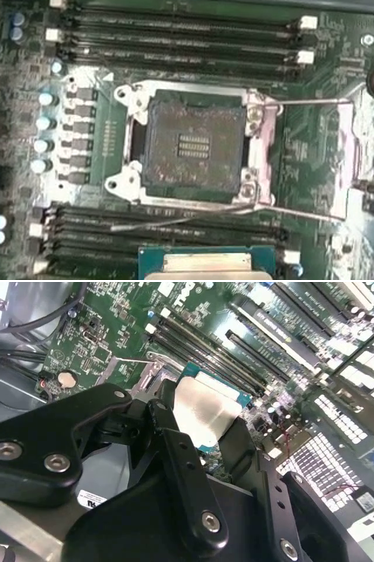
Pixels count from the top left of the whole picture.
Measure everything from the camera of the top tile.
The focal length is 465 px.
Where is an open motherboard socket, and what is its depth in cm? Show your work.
Location: (193, 146)
Endpoints: (124, 140), (267, 153)
Size in the image = sqrt((267 - 124)^2 + (153 - 140)^2) = 144 px
Physical size ≈ 8.6 cm
Distance = focal length * physical size / size in the image = 465 * 8.6 / 144 = 27.8 cm
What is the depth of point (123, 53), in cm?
28.6
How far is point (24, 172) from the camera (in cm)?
28.7
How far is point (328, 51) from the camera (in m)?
0.283
